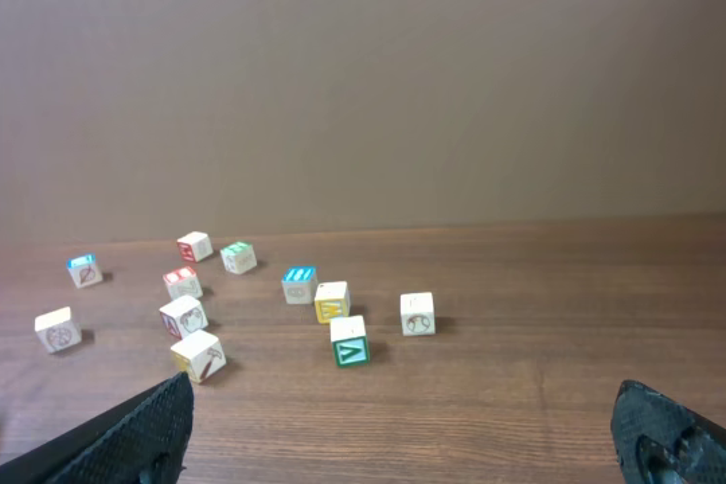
**Question:** If I crop a thin strip at a time from the left side, which of the small wooden cube at pixel (199,355) or the green-faced cube at pixel (348,340) stays in the picture longer?
**Answer:** the green-faced cube

**Question:** If the camera image is displayed rotated a half-turn, which side, left or right, would the small wooden cube at pixel (199,355) be on relative to the green-faced cube at pixel (348,340)?
**Answer:** right

